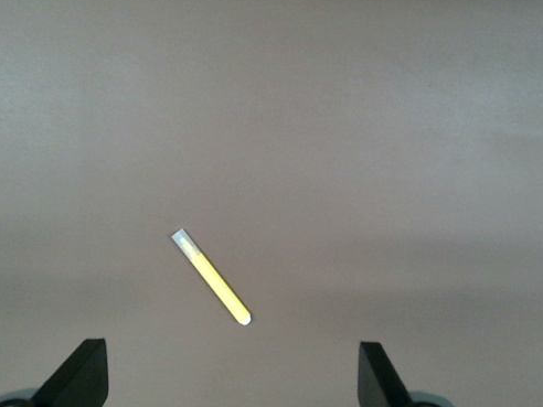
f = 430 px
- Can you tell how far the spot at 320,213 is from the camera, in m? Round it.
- 0.49 m.
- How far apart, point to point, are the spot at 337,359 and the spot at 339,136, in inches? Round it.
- 10 in.
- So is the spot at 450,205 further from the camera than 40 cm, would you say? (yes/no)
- Yes.
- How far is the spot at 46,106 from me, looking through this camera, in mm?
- 455 mm.
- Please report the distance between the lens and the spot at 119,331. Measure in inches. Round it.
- 19 in.
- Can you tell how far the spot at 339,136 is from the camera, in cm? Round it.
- 48 cm.
